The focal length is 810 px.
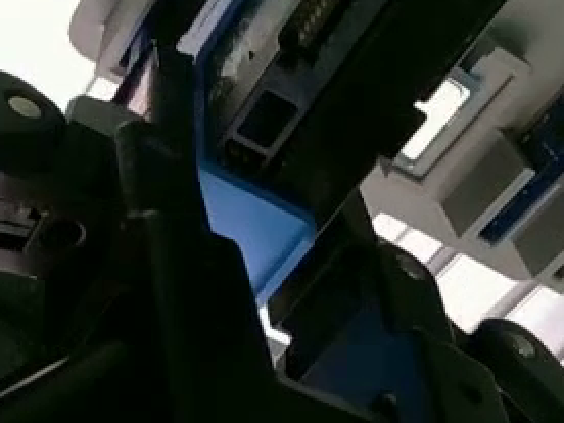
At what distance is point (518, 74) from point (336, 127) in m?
0.164

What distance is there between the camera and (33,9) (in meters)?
0.258

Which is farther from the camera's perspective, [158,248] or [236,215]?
[236,215]

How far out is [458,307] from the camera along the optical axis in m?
0.353

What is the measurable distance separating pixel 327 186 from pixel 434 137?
0.157m

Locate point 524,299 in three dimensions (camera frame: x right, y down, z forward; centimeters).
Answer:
(10.0, 3.6, 35.4)

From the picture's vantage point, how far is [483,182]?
0.953ft

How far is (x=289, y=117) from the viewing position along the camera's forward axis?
4.95 inches

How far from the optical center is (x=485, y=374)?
108 mm

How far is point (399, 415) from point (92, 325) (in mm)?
40

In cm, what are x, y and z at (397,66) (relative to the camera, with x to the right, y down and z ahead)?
(1.7, -2.1, 12.0)

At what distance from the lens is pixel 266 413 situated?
3.15 inches

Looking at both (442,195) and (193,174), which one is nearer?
(193,174)

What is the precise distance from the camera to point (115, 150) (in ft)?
0.383

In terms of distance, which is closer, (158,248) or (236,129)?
(158,248)

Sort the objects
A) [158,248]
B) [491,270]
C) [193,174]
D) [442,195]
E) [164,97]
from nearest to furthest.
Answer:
1. [158,248]
2. [193,174]
3. [164,97]
4. [442,195]
5. [491,270]

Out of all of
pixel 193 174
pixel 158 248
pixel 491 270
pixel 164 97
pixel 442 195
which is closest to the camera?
pixel 158 248

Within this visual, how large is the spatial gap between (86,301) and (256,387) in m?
0.030

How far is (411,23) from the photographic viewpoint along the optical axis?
117 millimetres

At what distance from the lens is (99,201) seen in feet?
0.373

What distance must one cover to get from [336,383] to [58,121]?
5.6cm

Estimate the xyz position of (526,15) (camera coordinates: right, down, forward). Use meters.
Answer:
(0.078, -0.064, 0.270)
